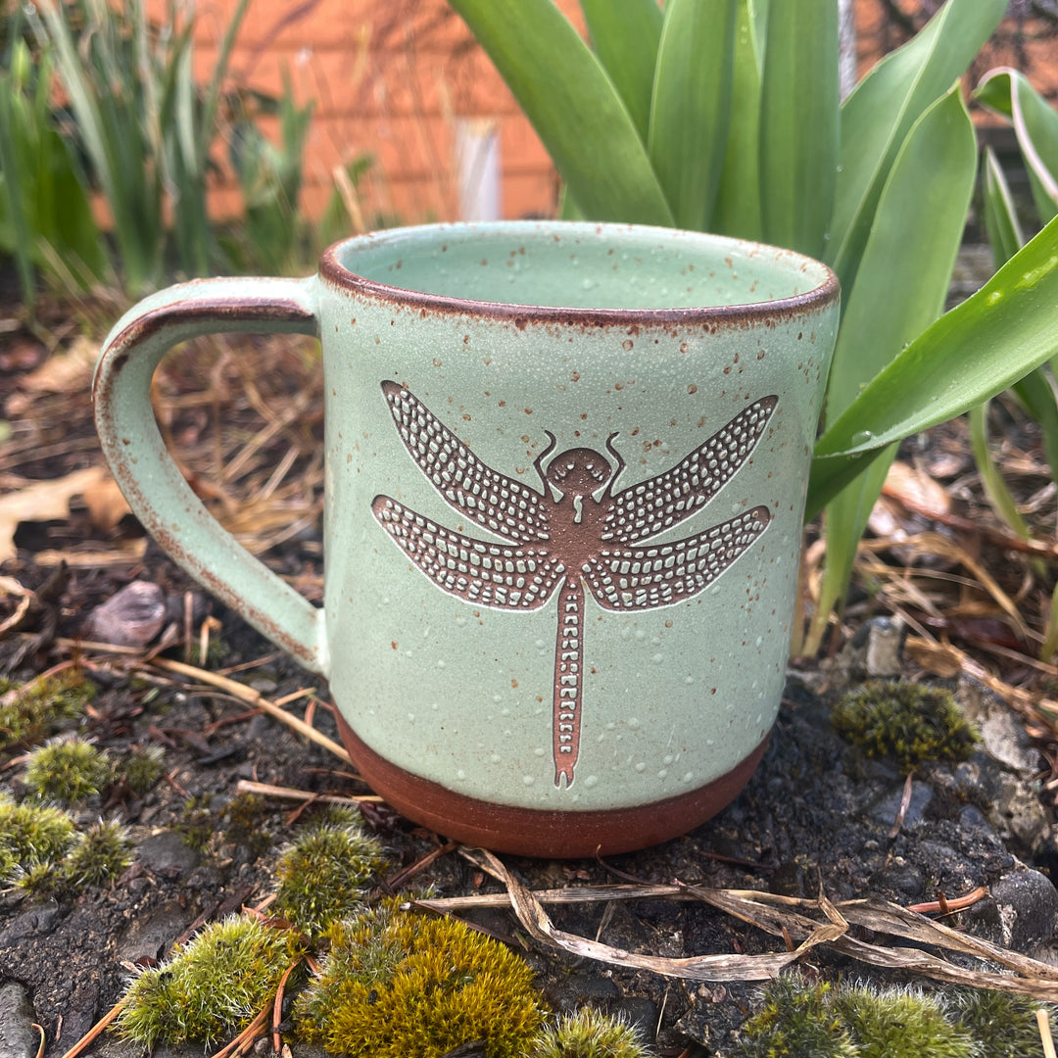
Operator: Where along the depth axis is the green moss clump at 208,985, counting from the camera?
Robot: 23.4cm.
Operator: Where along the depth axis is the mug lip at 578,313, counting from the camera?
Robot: 21.4cm.
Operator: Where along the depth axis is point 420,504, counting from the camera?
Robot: 23.0cm.
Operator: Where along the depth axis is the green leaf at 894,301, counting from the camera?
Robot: 28.4cm.
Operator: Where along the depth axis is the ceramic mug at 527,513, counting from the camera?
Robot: 22.6cm.
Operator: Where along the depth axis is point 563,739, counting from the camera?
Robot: 23.7cm.
